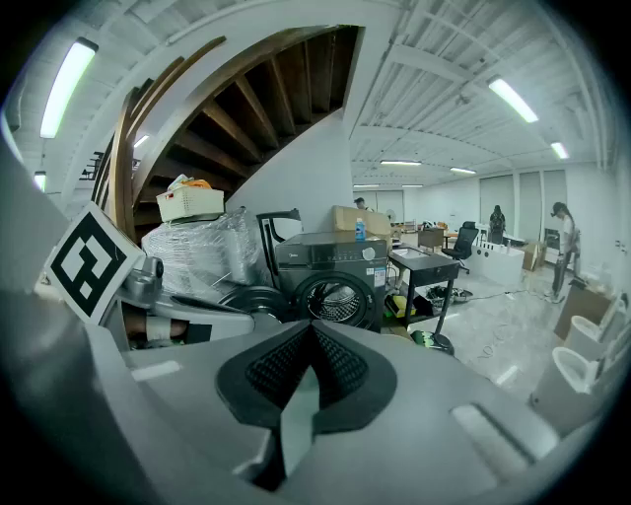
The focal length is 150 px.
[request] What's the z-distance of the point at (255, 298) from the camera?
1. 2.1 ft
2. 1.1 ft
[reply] 1
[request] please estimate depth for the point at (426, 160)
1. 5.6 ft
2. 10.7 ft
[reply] 2
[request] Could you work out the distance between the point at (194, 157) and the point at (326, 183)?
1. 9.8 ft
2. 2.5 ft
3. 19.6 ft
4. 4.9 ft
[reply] 4
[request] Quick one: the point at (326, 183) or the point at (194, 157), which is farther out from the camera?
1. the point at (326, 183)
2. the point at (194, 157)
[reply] 1
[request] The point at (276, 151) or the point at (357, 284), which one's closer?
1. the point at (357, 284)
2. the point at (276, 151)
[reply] 1
